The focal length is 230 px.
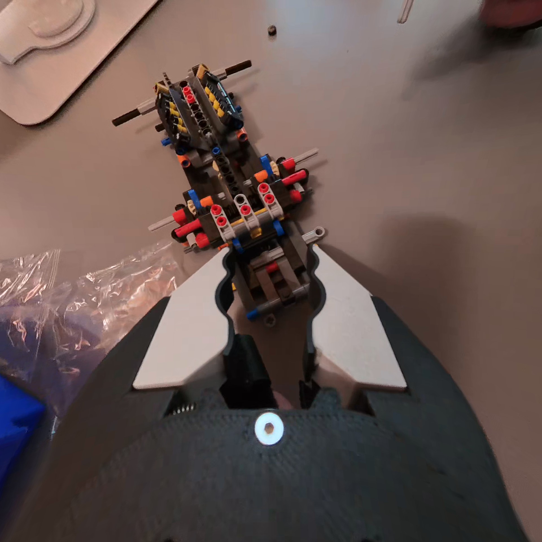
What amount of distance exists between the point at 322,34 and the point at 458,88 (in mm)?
123

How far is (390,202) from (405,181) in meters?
0.020

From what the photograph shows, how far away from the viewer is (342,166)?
6.85 inches

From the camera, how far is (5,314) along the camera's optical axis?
182mm

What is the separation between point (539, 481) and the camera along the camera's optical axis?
12.2cm

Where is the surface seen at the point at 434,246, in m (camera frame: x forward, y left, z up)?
(0.154, -0.110, 0.017)

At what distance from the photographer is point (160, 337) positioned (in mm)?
75

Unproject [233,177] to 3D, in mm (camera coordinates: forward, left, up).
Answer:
(146, 24, 60)

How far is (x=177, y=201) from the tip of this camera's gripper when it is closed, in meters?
0.093

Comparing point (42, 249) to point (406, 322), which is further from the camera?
point (42, 249)

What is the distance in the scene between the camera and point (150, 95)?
21.2 cm

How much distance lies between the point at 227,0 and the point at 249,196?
0.231 m

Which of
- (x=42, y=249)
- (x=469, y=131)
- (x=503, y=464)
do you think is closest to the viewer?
(x=503, y=464)

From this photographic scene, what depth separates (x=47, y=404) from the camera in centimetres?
16.3

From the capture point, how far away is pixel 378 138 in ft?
0.574

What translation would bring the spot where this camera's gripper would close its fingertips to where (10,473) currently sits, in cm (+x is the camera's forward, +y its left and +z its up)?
(0.4, 17.8, -15.4)

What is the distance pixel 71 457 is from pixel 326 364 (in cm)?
6.3

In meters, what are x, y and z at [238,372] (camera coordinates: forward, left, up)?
(0.149, 0.021, -0.066)

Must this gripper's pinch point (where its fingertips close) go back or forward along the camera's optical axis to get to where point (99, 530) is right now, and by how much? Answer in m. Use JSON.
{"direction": "back", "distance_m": 0.115}

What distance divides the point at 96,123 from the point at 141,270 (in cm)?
15.5

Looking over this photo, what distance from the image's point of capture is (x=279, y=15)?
0.212 m

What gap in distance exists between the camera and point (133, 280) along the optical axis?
17.5cm

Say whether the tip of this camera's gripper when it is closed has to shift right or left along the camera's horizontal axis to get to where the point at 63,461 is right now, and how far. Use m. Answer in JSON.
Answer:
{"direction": "left", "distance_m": 0.044}

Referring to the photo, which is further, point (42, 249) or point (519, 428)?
point (42, 249)

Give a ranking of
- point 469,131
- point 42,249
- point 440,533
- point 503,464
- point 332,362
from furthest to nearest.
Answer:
point 42,249 → point 469,131 → point 503,464 → point 332,362 → point 440,533

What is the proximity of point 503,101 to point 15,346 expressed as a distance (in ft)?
1.350

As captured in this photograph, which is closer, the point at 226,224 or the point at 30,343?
the point at 226,224
